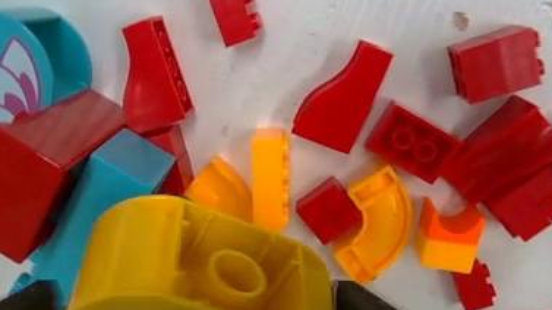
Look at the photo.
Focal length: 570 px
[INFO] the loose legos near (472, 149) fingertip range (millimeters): 97
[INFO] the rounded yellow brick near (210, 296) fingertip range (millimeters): 33
